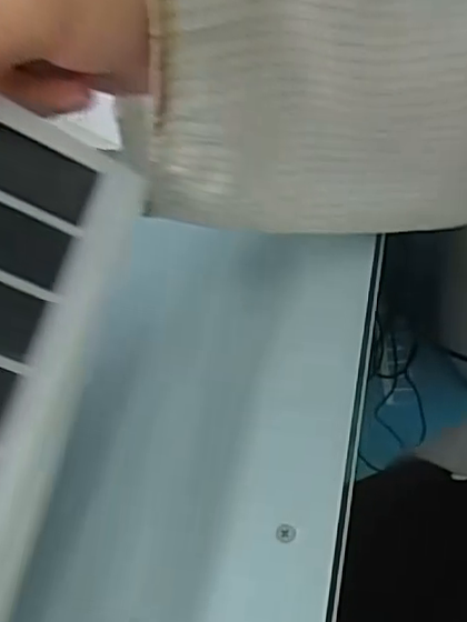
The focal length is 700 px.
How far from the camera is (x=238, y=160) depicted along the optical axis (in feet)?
0.966

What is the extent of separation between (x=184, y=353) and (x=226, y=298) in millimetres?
34

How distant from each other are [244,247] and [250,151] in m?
0.055

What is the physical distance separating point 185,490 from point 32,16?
0.654 ft

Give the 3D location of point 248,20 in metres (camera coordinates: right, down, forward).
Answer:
(0.006, -0.098, 0.269)

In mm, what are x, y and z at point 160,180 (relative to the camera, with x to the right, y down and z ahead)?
(-29, -50, 302)

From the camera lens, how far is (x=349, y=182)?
32.1cm

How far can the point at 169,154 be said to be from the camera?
0.293 metres

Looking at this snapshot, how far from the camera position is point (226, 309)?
0.342 metres

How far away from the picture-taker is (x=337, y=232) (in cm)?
34.3

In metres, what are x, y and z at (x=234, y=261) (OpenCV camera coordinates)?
(0.001, -0.020, 0.338)

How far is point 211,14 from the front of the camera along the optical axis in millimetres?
262

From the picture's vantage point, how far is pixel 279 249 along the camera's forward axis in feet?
1.124

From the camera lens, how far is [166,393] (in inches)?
12.98

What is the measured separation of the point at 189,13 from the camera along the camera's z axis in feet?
0.849
